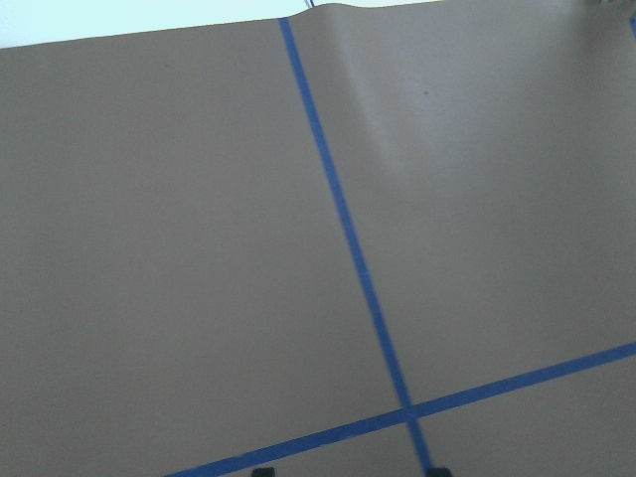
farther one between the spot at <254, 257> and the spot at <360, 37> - The spot at <360, 37>
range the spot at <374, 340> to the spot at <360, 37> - 30.8 cm
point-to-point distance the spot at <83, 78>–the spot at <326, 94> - 22.6 cm
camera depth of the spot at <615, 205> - 44.1 cm
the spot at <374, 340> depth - 37.3 cm
